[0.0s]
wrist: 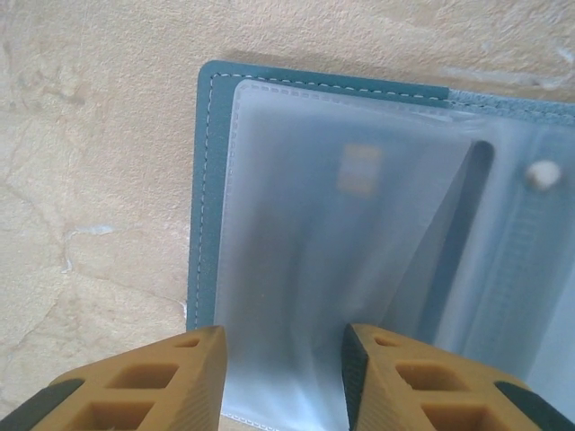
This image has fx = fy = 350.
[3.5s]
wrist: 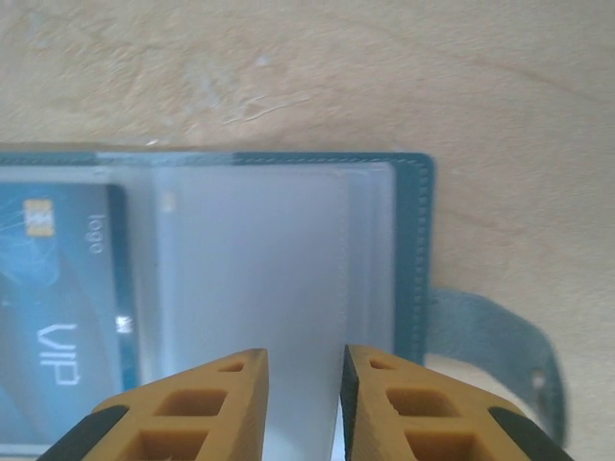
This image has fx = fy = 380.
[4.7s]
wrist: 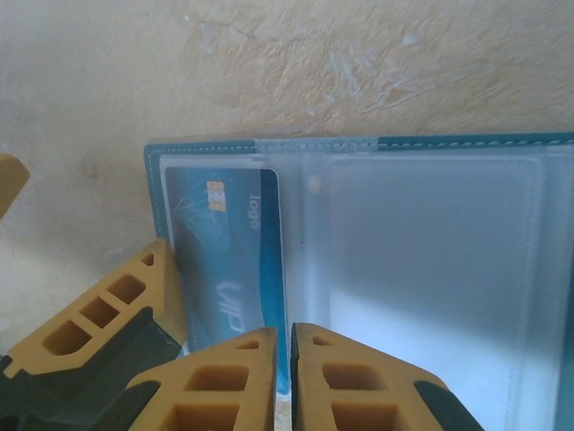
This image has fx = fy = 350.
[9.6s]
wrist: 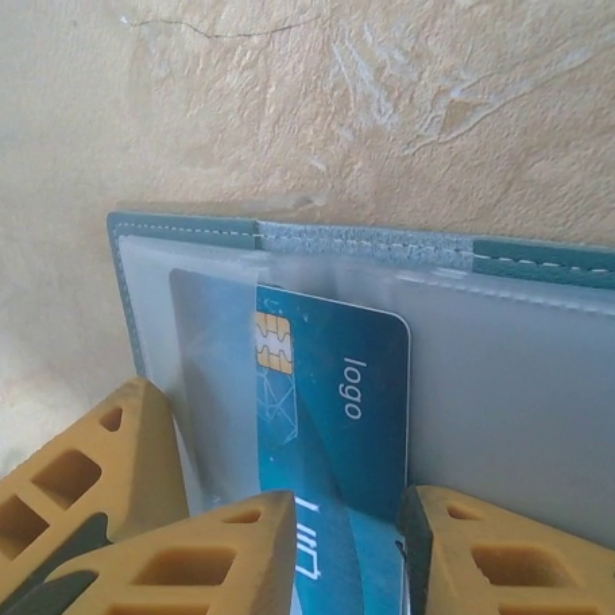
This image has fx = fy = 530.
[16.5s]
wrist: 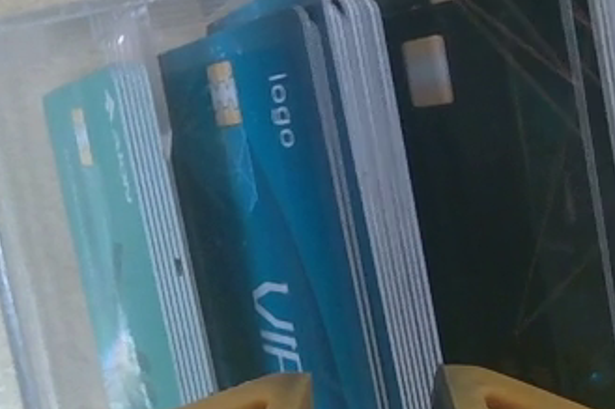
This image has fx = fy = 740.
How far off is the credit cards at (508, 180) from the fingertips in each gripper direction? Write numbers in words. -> nineteen millimetres right / seventeen millimetres up / twenty-seven millimetres forward
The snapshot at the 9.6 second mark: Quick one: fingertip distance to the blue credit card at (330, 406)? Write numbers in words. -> nineteen millimetres
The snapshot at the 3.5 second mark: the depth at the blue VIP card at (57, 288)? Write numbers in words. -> one hundred sixteen millimetres
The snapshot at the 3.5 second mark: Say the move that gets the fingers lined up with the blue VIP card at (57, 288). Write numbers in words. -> seventy-eight millimetres left / three millimetres up
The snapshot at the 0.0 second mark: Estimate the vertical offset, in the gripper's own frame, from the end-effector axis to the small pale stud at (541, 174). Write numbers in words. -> forty-six millimetres up
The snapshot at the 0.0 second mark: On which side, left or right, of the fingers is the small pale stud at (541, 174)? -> right
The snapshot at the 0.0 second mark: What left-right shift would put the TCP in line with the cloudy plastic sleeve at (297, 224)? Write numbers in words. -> two millimetres right
